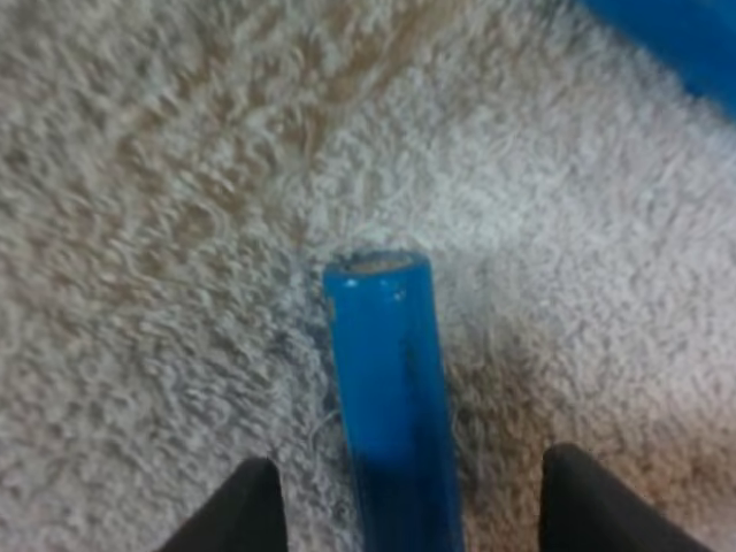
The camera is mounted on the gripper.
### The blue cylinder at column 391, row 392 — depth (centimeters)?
11.1 cm.

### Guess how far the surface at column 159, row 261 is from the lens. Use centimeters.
12.2 cm.

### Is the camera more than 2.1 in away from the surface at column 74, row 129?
Yes.

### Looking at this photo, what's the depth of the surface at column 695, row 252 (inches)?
4.8 in.

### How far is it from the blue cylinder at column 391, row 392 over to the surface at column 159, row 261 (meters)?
0.047 m.

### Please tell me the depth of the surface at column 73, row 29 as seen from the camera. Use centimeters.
11.2 cm.

